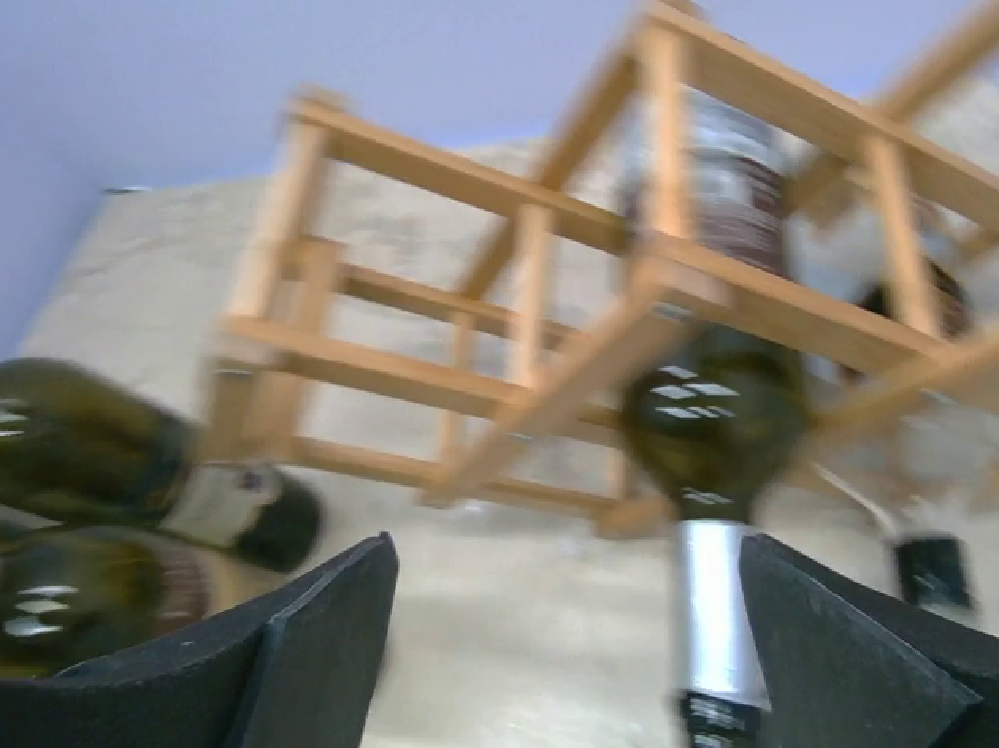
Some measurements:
How distant is the wine rack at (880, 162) from the gripper fingertips (centimetres)? My estimate: 21.3cm.
Robot, how far are your fingertips from the bottle at (64, 447) (centimetres)? 29.0cm in a straight line.
